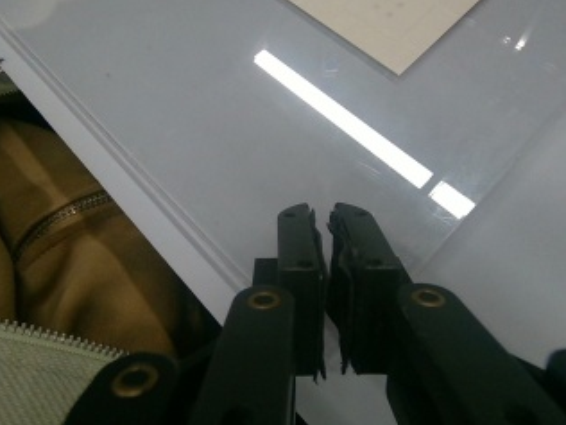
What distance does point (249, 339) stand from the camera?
61 millimetres

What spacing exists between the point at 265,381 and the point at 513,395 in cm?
3.2

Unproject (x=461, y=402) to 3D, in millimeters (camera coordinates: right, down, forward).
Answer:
(23, 25, 50)

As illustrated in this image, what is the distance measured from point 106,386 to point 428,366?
0.047 meters

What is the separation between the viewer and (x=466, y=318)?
0.065 meters

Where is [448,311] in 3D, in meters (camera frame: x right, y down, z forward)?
(0.029, 0.017, 0.067)

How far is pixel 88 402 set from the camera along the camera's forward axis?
5.3cm

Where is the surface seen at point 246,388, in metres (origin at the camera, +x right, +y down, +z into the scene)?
(-0.005, 0.024, 0.053)

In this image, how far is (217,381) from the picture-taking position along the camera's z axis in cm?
5.4

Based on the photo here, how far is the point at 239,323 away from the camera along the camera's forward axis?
0.212ft

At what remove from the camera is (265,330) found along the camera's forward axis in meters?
0.063

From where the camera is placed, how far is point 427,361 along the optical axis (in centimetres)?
5.9

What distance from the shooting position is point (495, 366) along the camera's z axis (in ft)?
0.179

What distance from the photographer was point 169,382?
0.185ft
